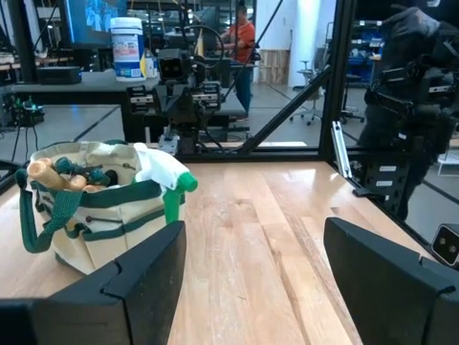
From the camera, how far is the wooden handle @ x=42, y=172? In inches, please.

11.7

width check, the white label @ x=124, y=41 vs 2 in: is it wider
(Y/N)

Y

